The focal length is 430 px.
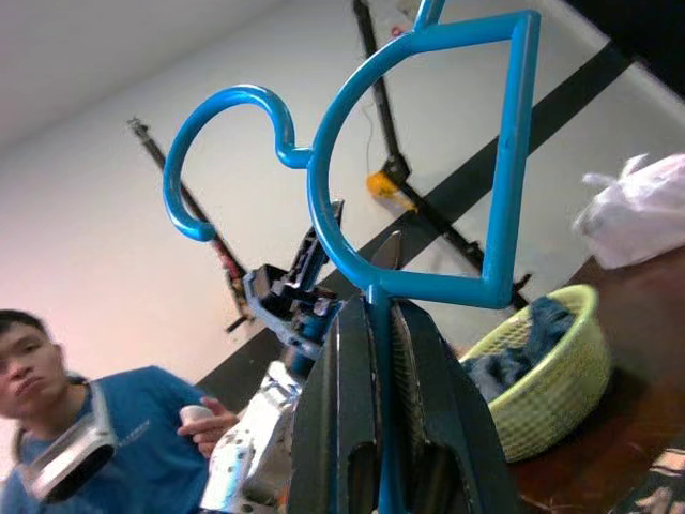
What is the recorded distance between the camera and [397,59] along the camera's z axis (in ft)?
0.416

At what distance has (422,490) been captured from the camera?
67 millimetres

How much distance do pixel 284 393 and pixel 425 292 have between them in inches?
9.80

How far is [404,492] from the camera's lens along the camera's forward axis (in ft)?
0.235

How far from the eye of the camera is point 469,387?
0.079 metres

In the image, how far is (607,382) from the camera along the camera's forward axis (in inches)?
20.57

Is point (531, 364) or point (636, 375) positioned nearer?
point (636, 375)

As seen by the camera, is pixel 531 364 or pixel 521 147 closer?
pixel 521 147

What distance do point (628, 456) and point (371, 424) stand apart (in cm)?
45.6

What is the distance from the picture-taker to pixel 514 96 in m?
0.107

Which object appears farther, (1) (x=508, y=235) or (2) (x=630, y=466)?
(2) (x=630, y=466)

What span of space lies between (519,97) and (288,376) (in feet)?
0.883

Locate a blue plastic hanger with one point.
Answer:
(514, 160)

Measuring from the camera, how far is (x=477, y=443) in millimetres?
67

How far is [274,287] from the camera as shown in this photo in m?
0.309

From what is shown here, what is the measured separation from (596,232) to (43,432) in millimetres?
1215

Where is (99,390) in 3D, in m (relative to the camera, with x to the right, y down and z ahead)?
(-0.574, 0.341, 0.997)

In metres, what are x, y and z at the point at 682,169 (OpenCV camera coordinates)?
(0.523, -0.115, 0.665)
